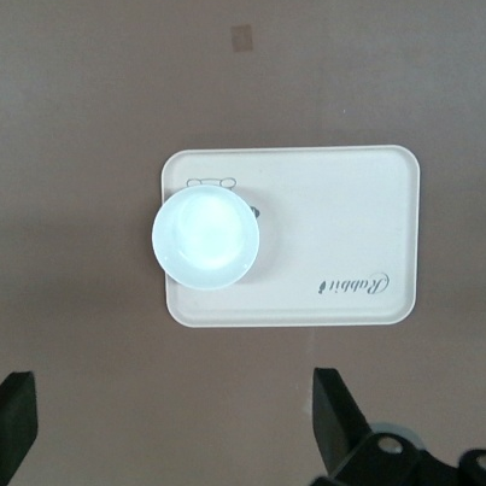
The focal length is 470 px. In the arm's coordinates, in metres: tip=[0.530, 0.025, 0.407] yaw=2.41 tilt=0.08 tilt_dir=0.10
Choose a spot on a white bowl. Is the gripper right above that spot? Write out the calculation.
White bowl: at (206, 227)
Where the gripper would land: (216, 205)
Gap right in the picture ≈ -0.013 m
Gap up in the picture ≈ -0.026 m
Picture right, in the arm's axes = (cos(yaw), sin(yaw)) = (cos(2.41), sin(2.41)) = (-0.744, 0.668)
Picture up, in the arm's axes = (-sin(yaw), cos(yaw)) = (-0.668, -0.744)
Move = gap right × picture right + gap up × picture up = -0.013 × (-0.744, 0.668) + (-0.026) × (-0.668, -0.744) = (0.027, 0.011) m
New position = tip + move = (0.530, 0.025) + (0.027, 0.011) = (0.557, 0.036) m
Distance to move = √(0.027² + 0.011²) = 0.029 m
Lined up (within 0.02 m)? 0.029 ≥ 0.02, so no
